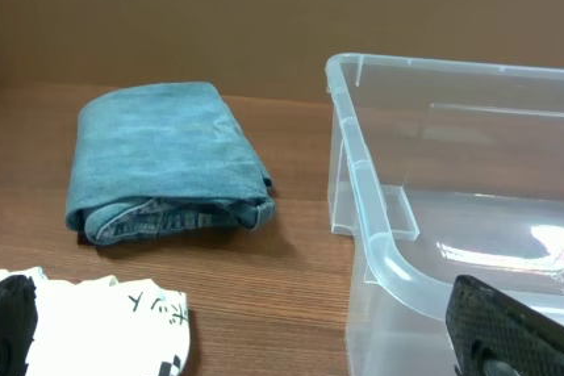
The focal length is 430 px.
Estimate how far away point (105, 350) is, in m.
0.236
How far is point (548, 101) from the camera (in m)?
0.374
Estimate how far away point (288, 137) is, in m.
0.521
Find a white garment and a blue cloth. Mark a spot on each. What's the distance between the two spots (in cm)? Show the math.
White garment: at (111, 334), depth ≈ 24.3 cm
Blue cloth: at (170, 172), depth ≈ 35.8 cm
Difference across the image ≈ 8.6 cm
Depth difference = 35.8 - 24.3 = 11.5 cm
Straight-line distance = √(difference across the image² + depth difference²) = √(8.6² + 11.5²) = 14.4 cm
